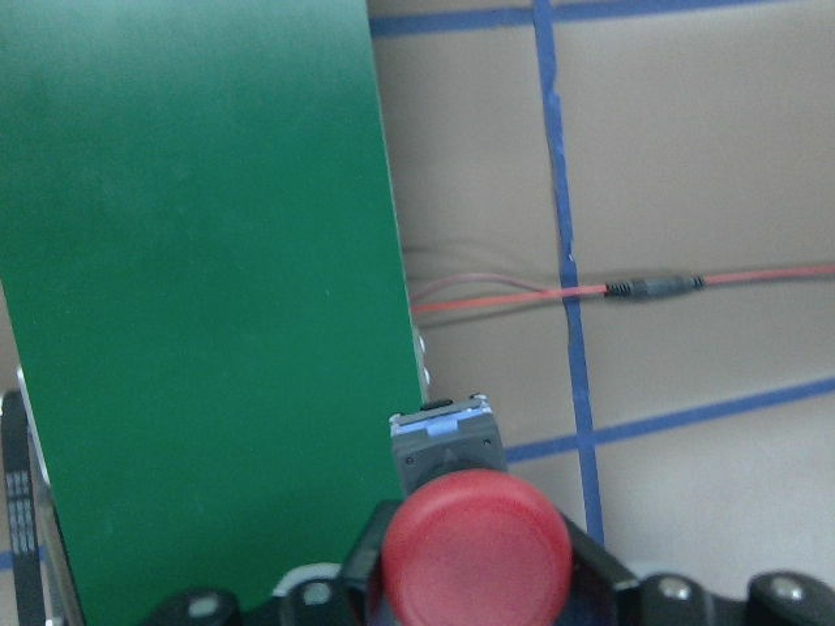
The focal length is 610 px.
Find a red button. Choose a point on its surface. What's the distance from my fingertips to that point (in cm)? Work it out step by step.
Where the fingertips would meet: pixel (464, 531), depth ≈ 16.0 cm
Red button: pixel (476, 547), depth ≈ 13.1 cm
Ahead = object depth - fingertip depth = 13.1 - 16.0 = -2.9 cm
Right of the fingertips ≈ 0.0 cm
Down from the fingertips ≈ -0.7 cm
Straight-line distance = √(ahead² + right² + down²) = √((-2.9)² + 0.0² + (-0.7)²) = 3.0 cm
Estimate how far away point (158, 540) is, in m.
0.243
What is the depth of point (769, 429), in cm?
36.8
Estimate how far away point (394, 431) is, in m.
0.172
